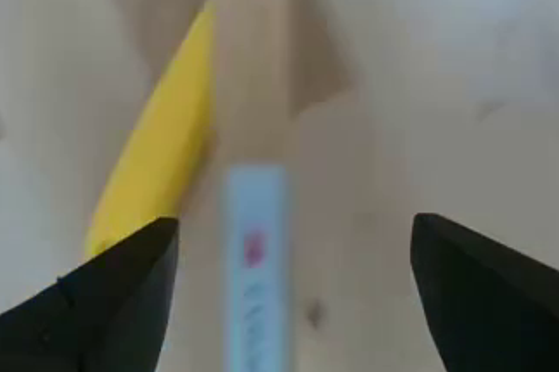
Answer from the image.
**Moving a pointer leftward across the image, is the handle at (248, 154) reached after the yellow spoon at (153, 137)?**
no

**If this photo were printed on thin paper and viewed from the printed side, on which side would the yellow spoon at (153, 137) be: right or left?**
left

